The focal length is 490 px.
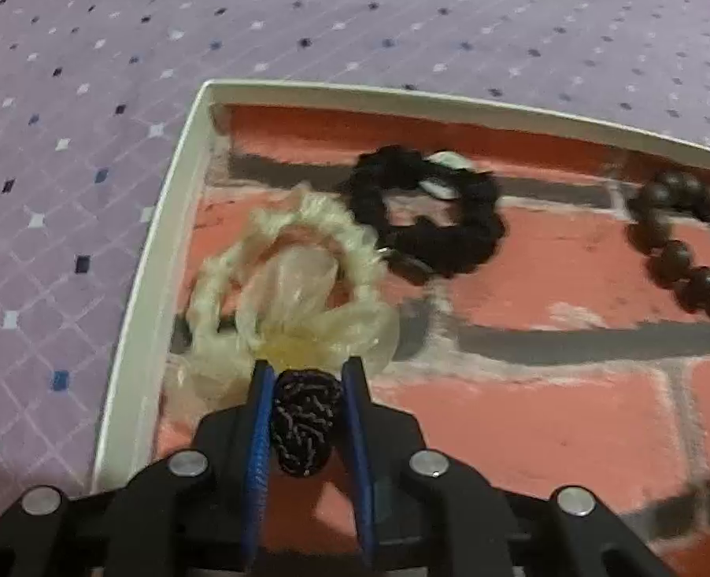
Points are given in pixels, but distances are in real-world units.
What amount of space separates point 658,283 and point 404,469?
18.5cm

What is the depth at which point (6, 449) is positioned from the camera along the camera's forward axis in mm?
127

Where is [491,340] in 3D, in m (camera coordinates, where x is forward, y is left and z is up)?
(0.173, -0.050, -0.019)

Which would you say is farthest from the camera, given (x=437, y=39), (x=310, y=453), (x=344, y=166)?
(x=437, y=39)

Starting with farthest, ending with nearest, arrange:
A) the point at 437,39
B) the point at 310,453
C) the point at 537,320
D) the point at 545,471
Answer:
the point at 437,39 > the point at 537,320 > the point at 545,471 > the point at 310,453

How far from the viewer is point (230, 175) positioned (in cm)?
19.9

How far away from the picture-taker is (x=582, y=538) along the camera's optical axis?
0.059 m

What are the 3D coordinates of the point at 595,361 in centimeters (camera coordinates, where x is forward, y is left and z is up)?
(17.4, -9.5, -3.0)

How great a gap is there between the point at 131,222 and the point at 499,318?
5.98 inches

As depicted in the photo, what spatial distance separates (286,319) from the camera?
133mm

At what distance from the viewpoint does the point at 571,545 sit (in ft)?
0.190

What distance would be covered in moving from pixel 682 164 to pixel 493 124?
0.410ft

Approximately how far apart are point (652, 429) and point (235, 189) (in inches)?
7.80

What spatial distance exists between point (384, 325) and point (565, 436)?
79 millimetres

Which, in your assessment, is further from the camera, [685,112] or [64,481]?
[685,112]

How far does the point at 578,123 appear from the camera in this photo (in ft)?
0.682

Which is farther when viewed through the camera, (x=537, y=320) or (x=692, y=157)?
(x=692, y=157)

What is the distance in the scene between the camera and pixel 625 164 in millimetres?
225

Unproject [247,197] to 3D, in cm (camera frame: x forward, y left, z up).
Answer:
(19.4, 4.4, 3.7)

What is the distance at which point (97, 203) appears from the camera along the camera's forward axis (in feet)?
0.613

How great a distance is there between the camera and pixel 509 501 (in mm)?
74

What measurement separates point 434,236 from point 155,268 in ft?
0.324

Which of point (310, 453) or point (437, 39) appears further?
point (437, 39)
